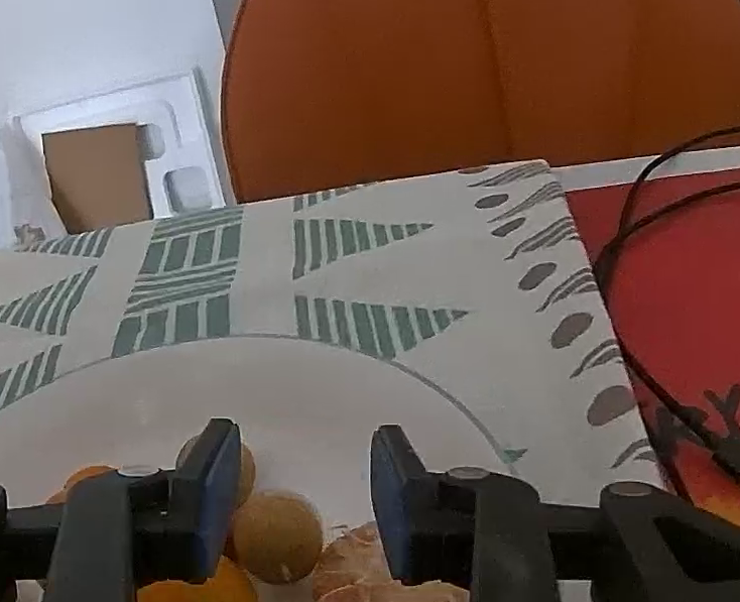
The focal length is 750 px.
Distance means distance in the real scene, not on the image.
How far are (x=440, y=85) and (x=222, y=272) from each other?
34.2 cm

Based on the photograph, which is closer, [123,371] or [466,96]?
[123,371]

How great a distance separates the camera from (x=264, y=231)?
0.409 metres

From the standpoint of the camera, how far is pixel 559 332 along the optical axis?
0.278 meters

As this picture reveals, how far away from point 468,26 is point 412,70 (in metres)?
0.069

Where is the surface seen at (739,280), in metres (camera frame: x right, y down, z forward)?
(0.167, -0.007, 0.311)

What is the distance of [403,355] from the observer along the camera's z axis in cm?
29.7

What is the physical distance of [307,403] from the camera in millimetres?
242

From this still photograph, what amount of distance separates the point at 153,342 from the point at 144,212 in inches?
55.08

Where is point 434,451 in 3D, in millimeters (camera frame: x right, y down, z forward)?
(18, 43, 211)

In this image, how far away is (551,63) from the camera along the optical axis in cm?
63.4

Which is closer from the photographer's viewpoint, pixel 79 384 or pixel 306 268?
pixel 79 384

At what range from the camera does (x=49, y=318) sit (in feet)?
1.190

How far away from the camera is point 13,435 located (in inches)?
9.57

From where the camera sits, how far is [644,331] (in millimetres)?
297

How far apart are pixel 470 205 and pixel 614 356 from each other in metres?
0.166

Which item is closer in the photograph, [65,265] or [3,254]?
[65,265]
